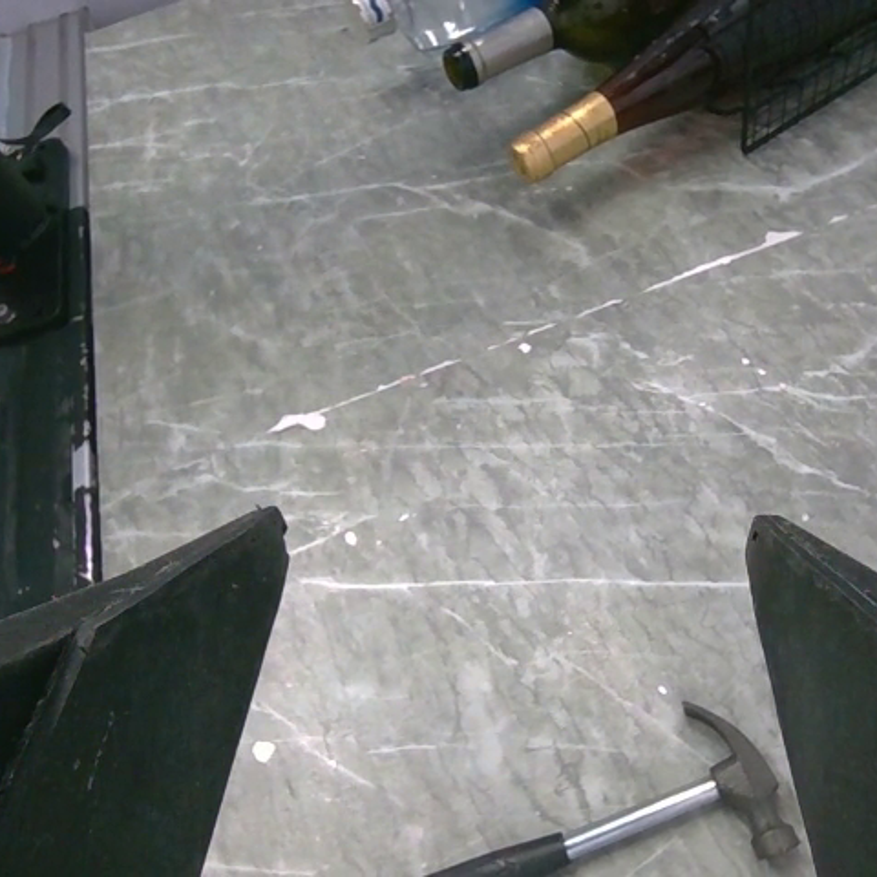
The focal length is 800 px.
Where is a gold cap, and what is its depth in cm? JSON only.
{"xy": [583, 126], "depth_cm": 46.5}
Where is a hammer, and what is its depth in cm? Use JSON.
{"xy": [740, 784], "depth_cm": 31.0}
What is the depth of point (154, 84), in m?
0.651
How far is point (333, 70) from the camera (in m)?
0.620
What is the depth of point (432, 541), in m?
0.399
